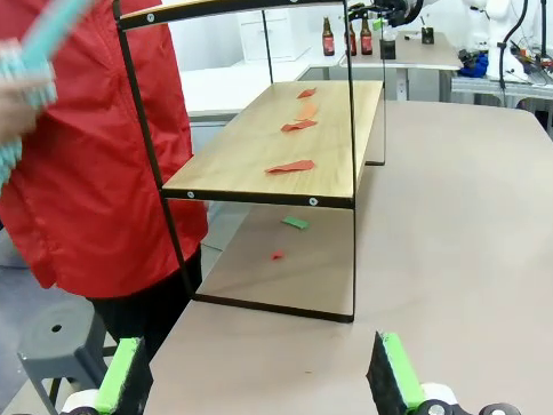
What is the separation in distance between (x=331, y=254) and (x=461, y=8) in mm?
3077

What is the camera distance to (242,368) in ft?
1.336

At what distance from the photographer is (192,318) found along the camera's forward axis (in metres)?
0.478

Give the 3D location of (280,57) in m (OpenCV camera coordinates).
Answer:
(0.029, -0.807, 2.142)

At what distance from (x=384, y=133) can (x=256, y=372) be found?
0.652 meters

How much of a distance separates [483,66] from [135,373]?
2.232 meters

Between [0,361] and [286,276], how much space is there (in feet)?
5.767

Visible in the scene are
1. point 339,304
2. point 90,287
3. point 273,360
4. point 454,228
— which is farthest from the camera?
point 90,287

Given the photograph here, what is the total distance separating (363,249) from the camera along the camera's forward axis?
55.6cm

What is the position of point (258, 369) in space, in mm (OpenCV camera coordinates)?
(-17, 166, 404)

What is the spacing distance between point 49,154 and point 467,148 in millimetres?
762

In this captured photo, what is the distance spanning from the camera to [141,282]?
0.658 metres

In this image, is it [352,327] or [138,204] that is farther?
[138,204]

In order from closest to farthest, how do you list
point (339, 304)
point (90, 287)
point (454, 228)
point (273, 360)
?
point (273, 360)
point (339, 304)
point (454, 228)
point (90, 287)

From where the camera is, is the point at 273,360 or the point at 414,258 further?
the point at 414,258

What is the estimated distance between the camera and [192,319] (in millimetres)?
476

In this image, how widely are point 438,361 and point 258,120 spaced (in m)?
0.380

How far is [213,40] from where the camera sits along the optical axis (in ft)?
8.547

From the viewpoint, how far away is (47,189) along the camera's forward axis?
0.521m

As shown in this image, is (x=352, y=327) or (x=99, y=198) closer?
(x=352, y=327)

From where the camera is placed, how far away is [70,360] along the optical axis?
1.038 meters

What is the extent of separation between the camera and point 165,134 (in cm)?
64.3

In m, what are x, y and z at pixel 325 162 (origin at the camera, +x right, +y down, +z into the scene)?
(0.051, -0.046, 0.429)
